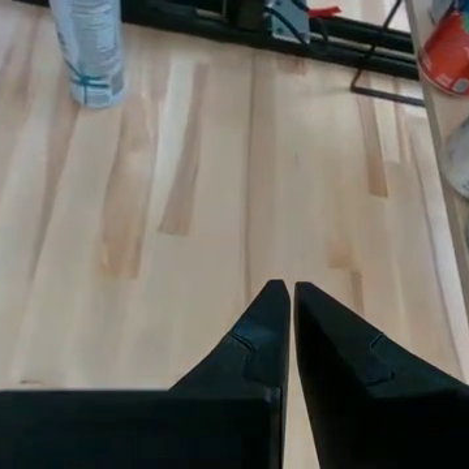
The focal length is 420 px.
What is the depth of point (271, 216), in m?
0.44
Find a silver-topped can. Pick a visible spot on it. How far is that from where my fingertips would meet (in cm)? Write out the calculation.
Where the fingertips would meet: pixel (299, 301), depth ≈ 10.9 cm
Silver-topped can: pixel (89, 26), depth ≈ 36.0 cm
Ahead = object depth - fingertip depth = 36.0 - 10.9 = 25.1 cm
Right of the fingertips ≈ -15.6 cm
Down from the fingertips ≈ -19.3 cm
Straight-line distance = sqrt(ahead^2 + right^2 + down^2) = sqrt(25.1^2 + (-15.6)^2 + (-19.3)^2) = 35.3 cm
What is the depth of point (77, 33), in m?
0.37
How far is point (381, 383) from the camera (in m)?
0.06
